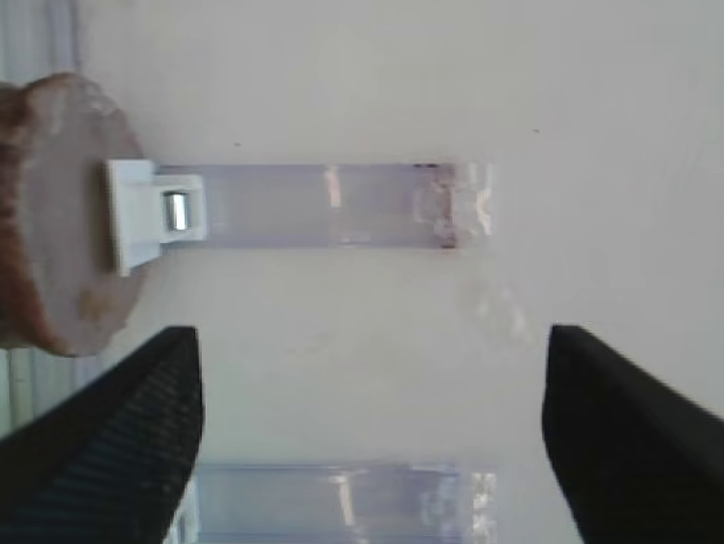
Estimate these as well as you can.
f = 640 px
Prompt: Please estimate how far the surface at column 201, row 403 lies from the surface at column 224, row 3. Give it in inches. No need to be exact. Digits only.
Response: 7

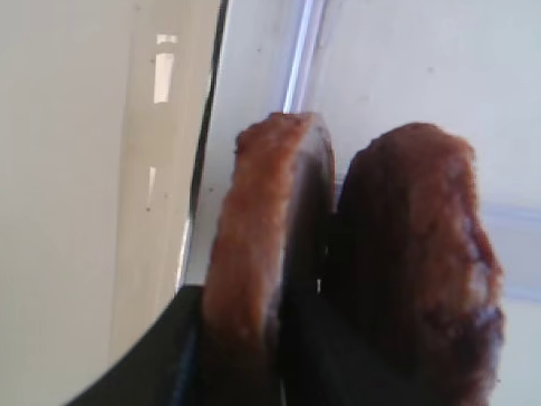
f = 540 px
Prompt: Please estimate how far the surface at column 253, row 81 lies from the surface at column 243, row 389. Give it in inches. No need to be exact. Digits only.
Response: 4

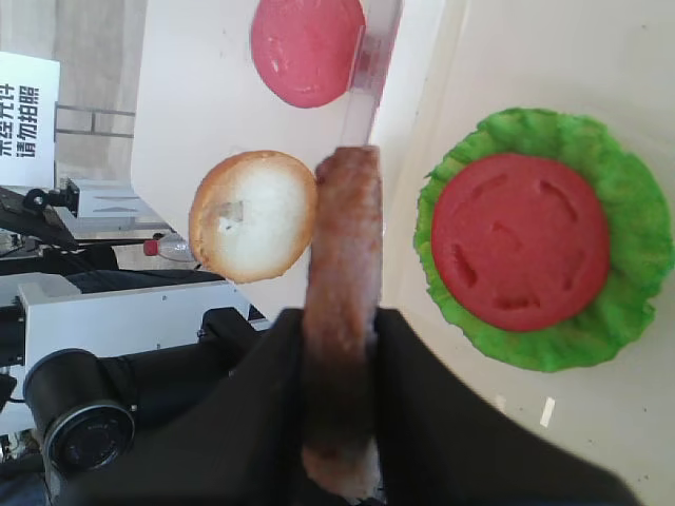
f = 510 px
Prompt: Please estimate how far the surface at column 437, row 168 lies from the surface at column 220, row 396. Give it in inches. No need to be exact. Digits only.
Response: 8

